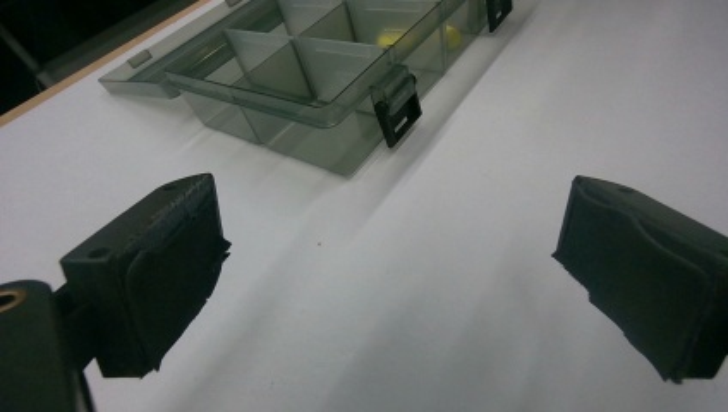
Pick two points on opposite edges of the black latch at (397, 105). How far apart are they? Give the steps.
Real span ≈ 3.1 cm
Edge pixels: (390, 73), (404, 135)
Span in pixels = sqrt((404 - 390)^2 + (135 - 73)^2) = 64 px
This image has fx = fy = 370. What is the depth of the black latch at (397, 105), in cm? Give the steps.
Distance from the camera = focal length * real span / span in pixels = 370 * 3.1 / 64 = 17.9 cm
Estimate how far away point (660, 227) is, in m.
0.065
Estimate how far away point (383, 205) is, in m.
0.165
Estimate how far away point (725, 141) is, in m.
0.147
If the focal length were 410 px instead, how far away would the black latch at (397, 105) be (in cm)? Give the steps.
Distance from the camera = focal length * real span / span in pixels = 410 * 3.1 / 64 = 19.9 cm
